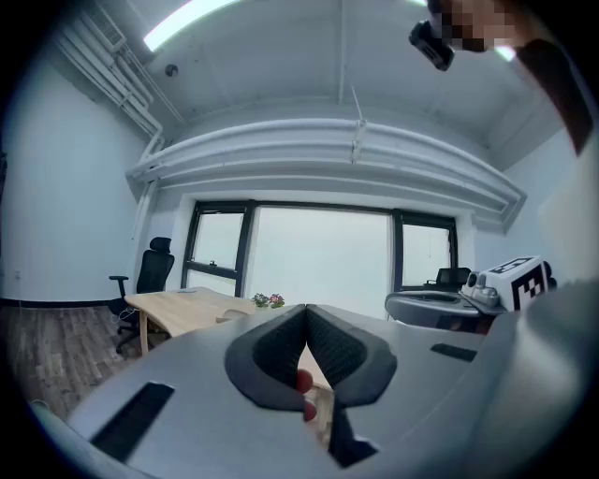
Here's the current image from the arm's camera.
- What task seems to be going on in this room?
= A gripper seems to be reaching toward small red round items in front of its jaws.
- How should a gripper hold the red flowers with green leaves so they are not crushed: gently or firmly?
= Gently
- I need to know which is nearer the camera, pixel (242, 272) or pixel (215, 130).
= pixel (215, 130)
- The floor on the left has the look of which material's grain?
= Wood
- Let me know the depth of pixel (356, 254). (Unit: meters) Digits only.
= 1.42
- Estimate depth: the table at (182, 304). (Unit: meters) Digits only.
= 0.71
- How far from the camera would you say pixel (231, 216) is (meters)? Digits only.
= 1.66
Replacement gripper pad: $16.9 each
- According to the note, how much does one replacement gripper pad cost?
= One replacement gripper pad costs $16.9.
